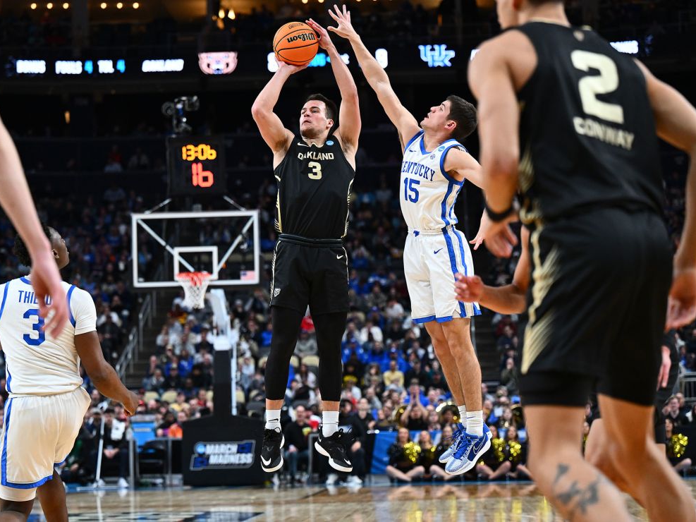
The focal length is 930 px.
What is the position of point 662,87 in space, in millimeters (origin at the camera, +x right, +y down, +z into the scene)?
(1323, -728, 3891)

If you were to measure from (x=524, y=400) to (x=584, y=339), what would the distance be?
329 millimetres

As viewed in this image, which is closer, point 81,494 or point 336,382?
point 336,382

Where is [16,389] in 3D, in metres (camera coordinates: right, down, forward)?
(-2.31, 0.90, 6.50)

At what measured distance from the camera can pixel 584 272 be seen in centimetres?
340

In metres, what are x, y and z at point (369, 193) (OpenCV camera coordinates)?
(0.74, -2.34, 32.27)

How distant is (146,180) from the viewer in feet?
111

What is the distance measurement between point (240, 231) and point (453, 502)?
7250mm

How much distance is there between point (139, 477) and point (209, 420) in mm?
2757

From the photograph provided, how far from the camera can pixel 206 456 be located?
17427 mm

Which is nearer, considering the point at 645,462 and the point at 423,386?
the point at 645,462

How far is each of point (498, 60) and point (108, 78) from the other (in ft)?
95.6

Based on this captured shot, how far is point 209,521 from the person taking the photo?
10138 millimetres

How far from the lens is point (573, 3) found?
105 feet

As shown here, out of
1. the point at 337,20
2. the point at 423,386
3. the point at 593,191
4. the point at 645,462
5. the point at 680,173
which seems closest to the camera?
the point at 593,191

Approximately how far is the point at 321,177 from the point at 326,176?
0.14ft

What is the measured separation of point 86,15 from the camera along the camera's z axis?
114 ft

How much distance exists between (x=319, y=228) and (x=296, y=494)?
25.9 ft

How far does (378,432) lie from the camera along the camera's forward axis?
1815 centimetres

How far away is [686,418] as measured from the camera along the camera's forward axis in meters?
17.9

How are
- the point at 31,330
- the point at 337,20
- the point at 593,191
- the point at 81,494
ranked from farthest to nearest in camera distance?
the point at 81,494
the point at 337,20
the point at 31,330
the point at 593,191

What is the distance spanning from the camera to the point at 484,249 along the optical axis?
99.7 feet

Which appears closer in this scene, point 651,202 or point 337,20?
point 651,202
